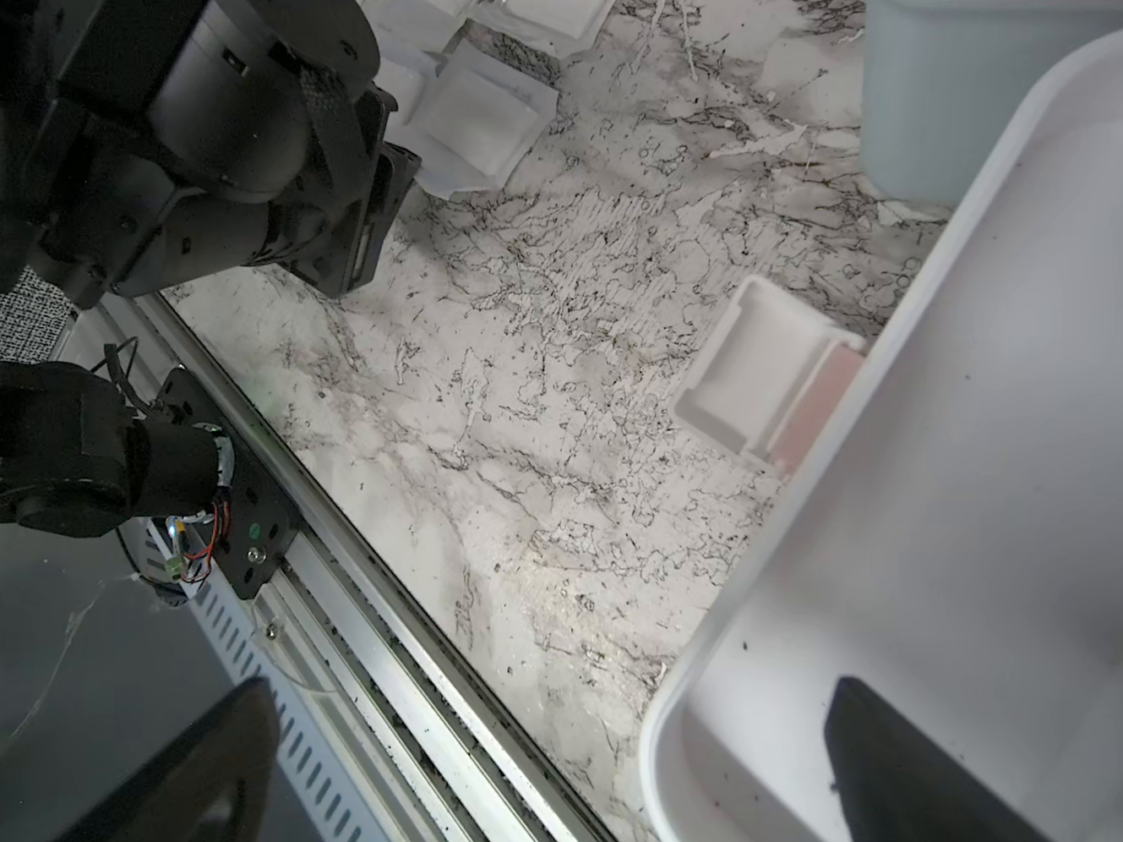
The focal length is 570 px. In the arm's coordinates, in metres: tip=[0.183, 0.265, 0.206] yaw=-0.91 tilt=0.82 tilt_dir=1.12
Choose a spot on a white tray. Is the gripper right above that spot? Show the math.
White tray: at (1073, 538)
Spot straight below the gripper: (661, 657)
Gap right in the image ≈ 0.098 m
Gap up in the image ≈ 0.029 m
Image right, in the arm's axes = (cos(yaw), sin(yaw)) = (cos(-0.91), sin(-0.91)) = (0.614, -0.790)
Image up, in the arm's axes = (-sin(yaw), cos(yaw)) = (0.790, 0.614)
Move = gap right × image right + gap up × image up = 0.098 × (0.614, -0.790) + 0.029 × (0.790, 0.614) = (0.083, -0.060) m
Goal = tip + move = (0.183, 0.265) + (0.083, -0.060) = (0.266, 0.205) m
Length of the move = √(0.083² + (-0.060)²) = 0.102 m
Lined up (within 0.02 m)? 0.102 ≥ 0.02, so no
